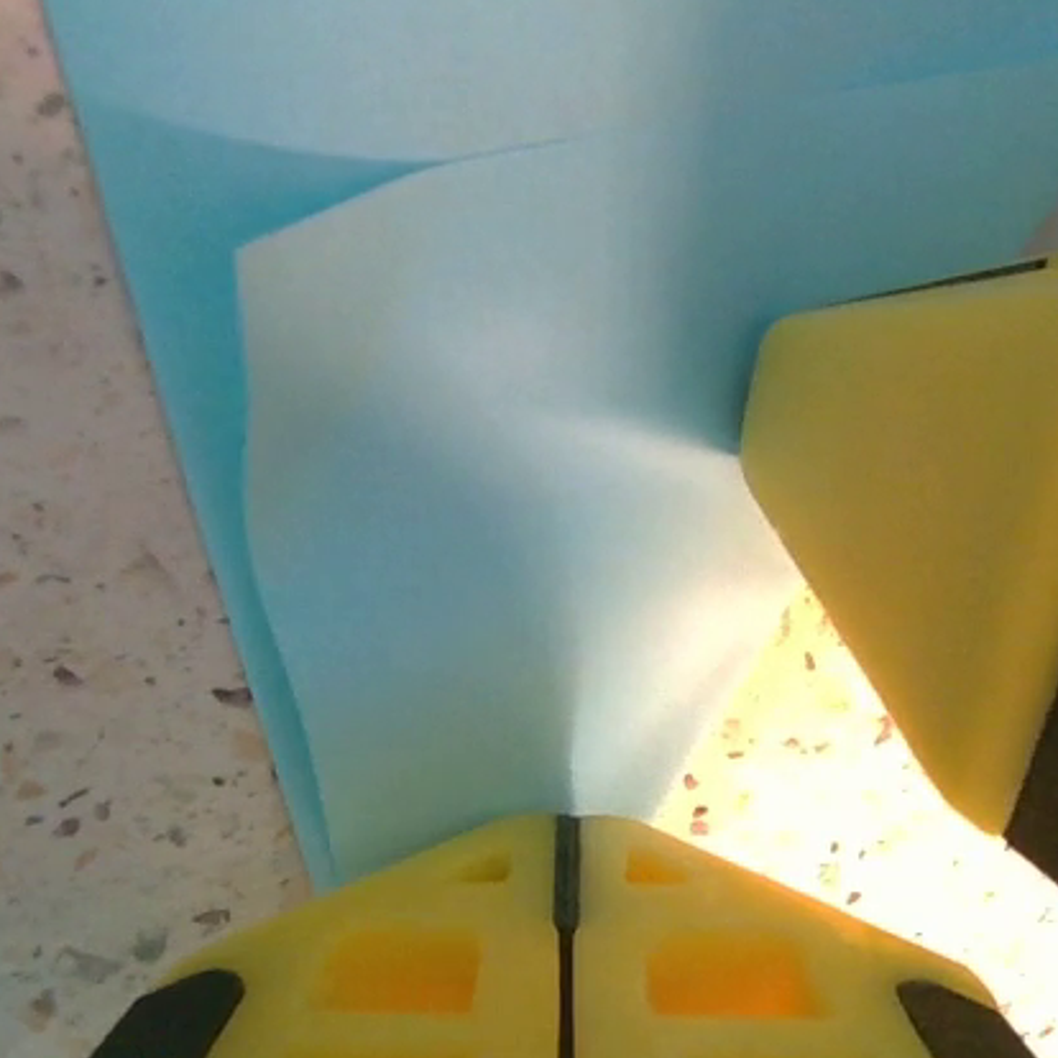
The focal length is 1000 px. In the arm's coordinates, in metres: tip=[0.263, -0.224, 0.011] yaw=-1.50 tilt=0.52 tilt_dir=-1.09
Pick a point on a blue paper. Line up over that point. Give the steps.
Blue paper: pixel (711, 113)
Going straight down, the gripper lands at: (559, 857)
Offset right in the picture ≈ 0.014 m
Offset up in the picture ≈ 0.066 m
Picture right, in the arm's axes = (cos(yaw), sin(yaw)) = (cos(-1.50), sin(-1.50)) = (0.071, -0.997)
Picture up, in the arm's axes = (-sin(yaw), cos(yaw)) = (0.997, 0.071)
Move = offset right · picture right + offset up · picture up = 0.014 · (0.071, -0.997) + 0.066 · (0.997, 0.071) = (0.067, -0.009) m
Target = tip + move = (0.263, -0.224) + (0.067, -0.009) = (0.330, -0.233) m
Distance to move = √(0.067² + (-0.009)²) = 0.068 m
Lined up already (within 0.02 m)? 0.068 ≥ 0.02, so no
